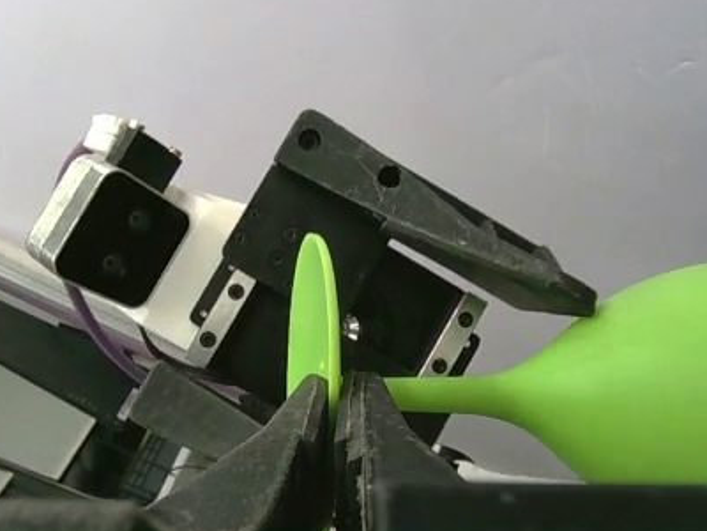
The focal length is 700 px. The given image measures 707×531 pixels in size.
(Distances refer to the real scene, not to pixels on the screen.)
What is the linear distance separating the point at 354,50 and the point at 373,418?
54.9 cm

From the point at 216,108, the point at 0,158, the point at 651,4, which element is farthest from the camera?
the point at 0,158

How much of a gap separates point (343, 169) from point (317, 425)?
0.423 ft

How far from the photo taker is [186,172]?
2.232 ft

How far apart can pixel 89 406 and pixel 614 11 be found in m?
0.68

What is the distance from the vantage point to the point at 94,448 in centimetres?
318.5

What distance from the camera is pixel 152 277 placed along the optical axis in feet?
0.84

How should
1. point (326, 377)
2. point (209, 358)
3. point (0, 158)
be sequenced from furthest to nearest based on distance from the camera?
point (0, 158)
point (209, 358)
point (326, 377)

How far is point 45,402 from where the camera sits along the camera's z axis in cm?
323.4

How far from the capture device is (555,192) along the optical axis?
2.128 feet

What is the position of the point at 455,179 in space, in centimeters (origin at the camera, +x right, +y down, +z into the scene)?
(9.5, -7.9, 65.4)

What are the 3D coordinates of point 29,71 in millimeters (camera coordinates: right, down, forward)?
(-297, -177, 653)

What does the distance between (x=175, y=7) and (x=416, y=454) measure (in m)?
0.60

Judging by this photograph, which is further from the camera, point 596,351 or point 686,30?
point 686,30

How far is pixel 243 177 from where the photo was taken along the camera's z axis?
67.6cm

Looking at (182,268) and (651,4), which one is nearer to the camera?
(182,268)

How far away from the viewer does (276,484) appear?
0.270ft

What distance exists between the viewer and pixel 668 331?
0.16 m

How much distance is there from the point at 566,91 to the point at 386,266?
0.42 m

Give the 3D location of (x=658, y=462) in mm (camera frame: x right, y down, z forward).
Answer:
(69, 44, 151)

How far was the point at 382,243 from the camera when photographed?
9.63 inches

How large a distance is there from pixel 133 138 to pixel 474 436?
2.094ft

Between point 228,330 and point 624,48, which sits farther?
point 624,48
